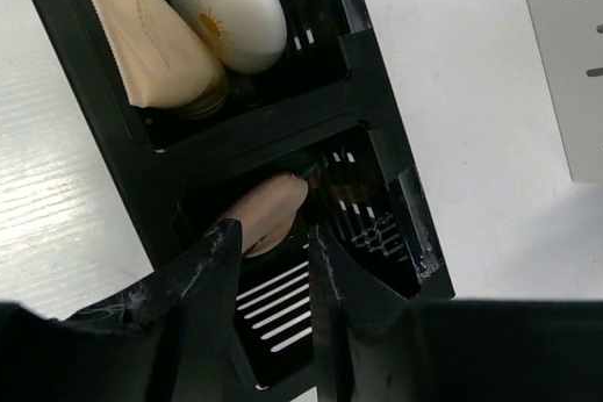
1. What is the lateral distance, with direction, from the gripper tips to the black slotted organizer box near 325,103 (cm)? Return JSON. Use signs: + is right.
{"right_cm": 1.8}
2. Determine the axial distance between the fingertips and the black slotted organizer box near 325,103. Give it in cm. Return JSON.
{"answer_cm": 4.5}
